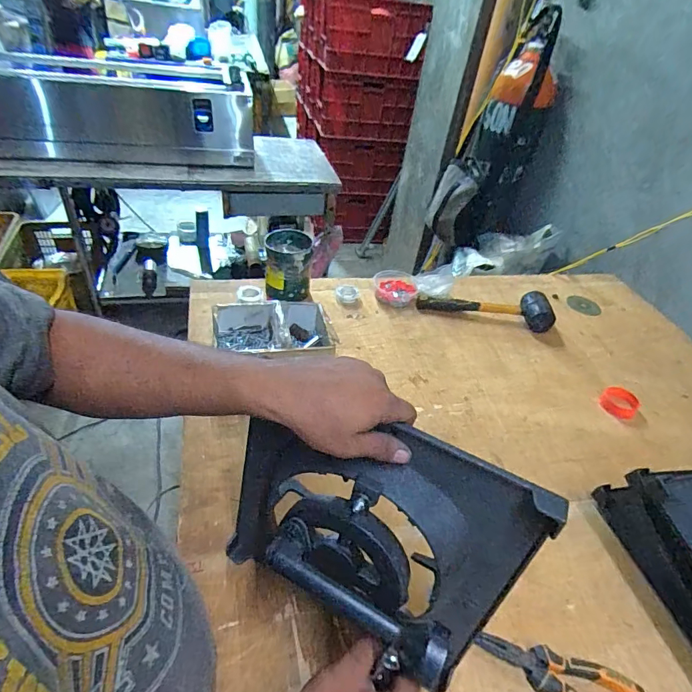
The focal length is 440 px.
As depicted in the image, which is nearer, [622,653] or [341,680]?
[341,680]

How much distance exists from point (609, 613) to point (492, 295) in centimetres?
77.3

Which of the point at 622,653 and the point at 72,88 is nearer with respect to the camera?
the point at 622,653

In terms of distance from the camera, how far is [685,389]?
0.953 m

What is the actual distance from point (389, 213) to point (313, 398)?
224.1 centimetres

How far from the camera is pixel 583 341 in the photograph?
1046mm

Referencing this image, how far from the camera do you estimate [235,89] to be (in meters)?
1.569

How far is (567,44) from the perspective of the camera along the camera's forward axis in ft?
4.707

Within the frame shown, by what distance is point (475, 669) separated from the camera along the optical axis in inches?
19.60

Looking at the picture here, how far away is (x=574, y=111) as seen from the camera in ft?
4.707

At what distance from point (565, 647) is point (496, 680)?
0.101 metres

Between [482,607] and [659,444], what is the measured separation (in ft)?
1.976

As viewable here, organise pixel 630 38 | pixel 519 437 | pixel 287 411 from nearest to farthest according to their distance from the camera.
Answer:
pixel 287 411 < pixel 519 437 < pixel 630 38

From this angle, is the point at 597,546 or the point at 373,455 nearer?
the point at 373,455

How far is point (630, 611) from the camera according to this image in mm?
578

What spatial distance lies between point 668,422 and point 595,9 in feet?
4.124

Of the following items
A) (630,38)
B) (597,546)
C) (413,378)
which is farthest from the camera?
(630,38)

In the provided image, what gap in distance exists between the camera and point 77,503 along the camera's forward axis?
0.261 metres

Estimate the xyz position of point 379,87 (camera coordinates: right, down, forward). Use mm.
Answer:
(167, -1325, 2293)

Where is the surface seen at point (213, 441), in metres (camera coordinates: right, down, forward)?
(-0.213, 0.153, 0.696)

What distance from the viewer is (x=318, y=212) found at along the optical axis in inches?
72.22

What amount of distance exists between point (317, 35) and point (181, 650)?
2.651 metres

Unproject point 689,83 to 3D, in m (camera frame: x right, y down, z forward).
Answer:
(0.880, -0.672, 1.164)
